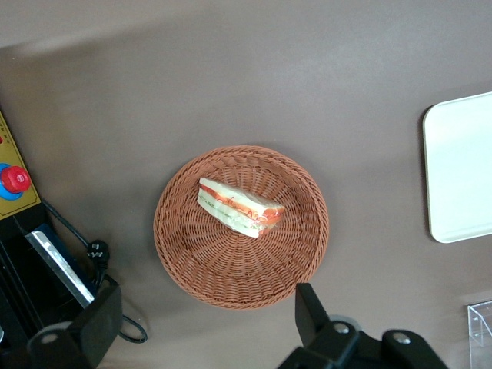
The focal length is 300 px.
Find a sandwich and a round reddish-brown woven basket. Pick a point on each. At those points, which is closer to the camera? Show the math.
Sandwich: pixel (239, 207), depth ≈ 44.0 cm
Round reddish-brown woven basket: pixel (230, 285), depth ≈ 55.8 cm
Comparison: 44.0 < 55.8
Closer: sandwich
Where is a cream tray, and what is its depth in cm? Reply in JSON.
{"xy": [460, 177], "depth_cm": 54.6}
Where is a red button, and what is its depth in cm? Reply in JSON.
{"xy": [14, 181], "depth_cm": 44.9}
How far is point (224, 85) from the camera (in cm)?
49.9
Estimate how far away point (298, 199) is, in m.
0.527
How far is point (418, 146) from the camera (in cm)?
53.4
